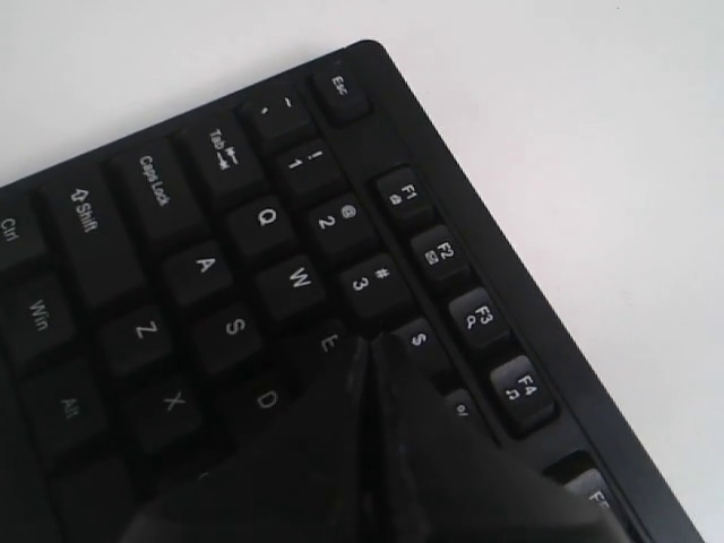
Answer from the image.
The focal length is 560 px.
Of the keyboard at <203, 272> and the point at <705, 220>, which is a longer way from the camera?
point at <705, 220>
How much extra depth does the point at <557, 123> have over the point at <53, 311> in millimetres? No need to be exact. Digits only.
50
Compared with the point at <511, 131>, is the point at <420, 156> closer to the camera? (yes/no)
Yes.
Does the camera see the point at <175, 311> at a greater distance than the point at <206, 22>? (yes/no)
No.
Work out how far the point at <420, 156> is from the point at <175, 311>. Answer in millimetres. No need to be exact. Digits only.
77
